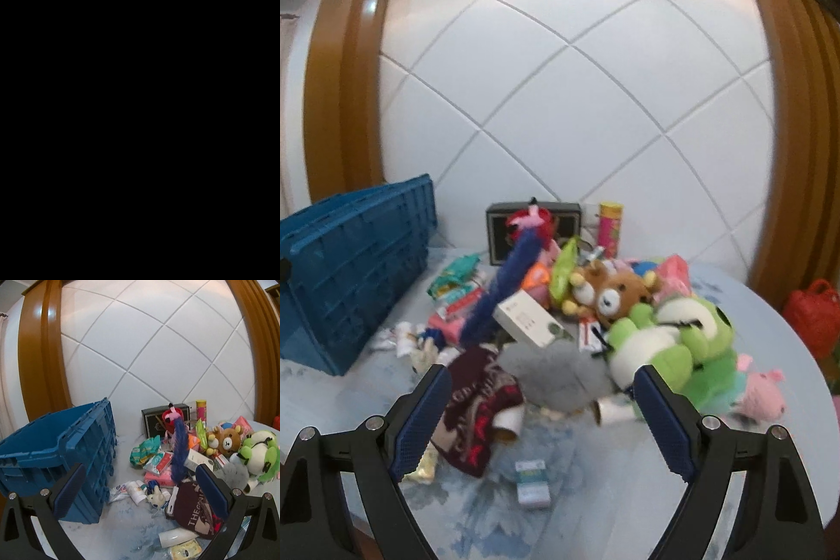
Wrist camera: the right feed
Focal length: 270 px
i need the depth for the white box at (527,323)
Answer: 463 mm.
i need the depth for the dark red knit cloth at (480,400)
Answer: 330 mm.
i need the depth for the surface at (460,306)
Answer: 486 mm.
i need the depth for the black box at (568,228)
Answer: 768 mm.
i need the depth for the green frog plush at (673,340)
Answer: 325 mm.
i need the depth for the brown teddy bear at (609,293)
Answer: 489 mm.
